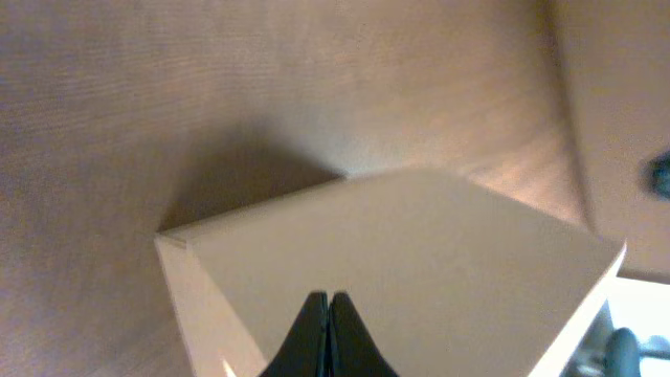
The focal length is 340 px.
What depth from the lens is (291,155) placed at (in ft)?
1.030

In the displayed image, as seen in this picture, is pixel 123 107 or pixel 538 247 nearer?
pixel 538 247

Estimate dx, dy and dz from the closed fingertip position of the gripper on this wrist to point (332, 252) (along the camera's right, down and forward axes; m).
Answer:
(-0.001, 0.000, 0.084)

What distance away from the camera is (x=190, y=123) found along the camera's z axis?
0.261 m

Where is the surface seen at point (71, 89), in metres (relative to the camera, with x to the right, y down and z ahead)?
(-0.170, -0.065, 0.217)

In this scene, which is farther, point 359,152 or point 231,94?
point 359,152

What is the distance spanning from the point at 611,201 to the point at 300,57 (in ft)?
2.746

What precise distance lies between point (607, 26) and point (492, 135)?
431 mm

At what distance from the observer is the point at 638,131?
712 millimetres

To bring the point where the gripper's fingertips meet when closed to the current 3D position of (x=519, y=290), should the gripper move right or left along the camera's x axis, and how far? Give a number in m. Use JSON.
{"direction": "right", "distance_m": 0.086}

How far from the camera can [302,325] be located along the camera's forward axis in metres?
0.072

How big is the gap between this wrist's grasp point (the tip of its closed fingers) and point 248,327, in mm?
53

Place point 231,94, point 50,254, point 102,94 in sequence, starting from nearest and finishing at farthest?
point 50,254 < point 102,94 < point 231,94

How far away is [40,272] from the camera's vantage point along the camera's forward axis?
0.666ft

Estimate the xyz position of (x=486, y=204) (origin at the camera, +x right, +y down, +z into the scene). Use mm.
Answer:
(103, 10, 232)

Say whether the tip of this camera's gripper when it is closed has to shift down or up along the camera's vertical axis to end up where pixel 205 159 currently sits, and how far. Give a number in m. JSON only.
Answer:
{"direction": "up", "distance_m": 0.057}

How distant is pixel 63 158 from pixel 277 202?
154 millimetres

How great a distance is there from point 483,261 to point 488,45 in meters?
0.491

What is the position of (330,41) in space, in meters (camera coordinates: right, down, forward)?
(-0.006, -0.153, 0.349)

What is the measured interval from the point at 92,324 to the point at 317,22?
12.42 inches

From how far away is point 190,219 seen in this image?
0.257 m

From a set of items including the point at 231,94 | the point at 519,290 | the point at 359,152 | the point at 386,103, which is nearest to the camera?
the point at 519,290

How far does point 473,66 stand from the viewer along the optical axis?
518mm

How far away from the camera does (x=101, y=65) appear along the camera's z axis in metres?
0.227

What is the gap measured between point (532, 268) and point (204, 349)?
196 mm

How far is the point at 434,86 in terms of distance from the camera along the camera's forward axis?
45.3 centimetres
